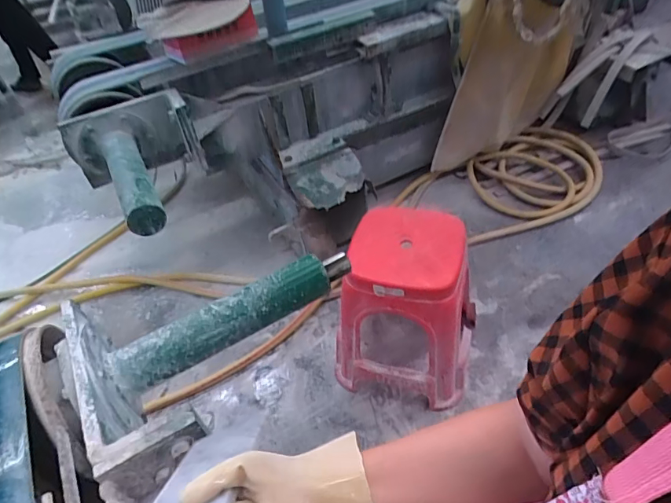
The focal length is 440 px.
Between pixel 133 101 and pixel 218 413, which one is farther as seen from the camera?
pixel 218 413

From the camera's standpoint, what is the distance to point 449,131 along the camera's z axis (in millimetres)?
1893

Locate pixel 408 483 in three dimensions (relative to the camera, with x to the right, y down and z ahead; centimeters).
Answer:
(5.8, 18.4, 35.2)

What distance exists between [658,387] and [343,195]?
1335 mm

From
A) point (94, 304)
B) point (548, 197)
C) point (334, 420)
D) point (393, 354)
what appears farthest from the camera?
point (548, 197)

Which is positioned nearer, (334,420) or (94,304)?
(334,420)

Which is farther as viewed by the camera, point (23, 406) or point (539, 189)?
point (539, 189)

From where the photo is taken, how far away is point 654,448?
19.3 centimetres

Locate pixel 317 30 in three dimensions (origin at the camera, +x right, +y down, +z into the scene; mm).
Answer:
(-55, -665, 1334)

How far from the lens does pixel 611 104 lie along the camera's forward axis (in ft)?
6.841

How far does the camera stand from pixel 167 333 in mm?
762

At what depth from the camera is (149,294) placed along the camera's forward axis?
5.552ft

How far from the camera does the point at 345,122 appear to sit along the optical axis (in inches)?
63.95

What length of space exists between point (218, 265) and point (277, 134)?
63.5 centimetres

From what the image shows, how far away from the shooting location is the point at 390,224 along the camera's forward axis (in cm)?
117.1

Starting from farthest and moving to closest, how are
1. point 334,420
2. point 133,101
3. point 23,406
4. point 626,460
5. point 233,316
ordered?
point 334,420 > point 133,101 > point 233,316 > point 23,406 > point 626,460

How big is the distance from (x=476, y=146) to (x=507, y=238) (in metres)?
0.500

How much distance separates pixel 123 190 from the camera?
1.048m

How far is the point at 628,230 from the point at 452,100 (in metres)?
0.875

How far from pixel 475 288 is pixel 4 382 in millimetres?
1396

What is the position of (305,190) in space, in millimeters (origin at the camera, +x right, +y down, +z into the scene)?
(-100, -202, 1475)

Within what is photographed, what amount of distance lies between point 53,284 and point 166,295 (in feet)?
1.463

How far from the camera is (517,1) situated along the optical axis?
1430 mm
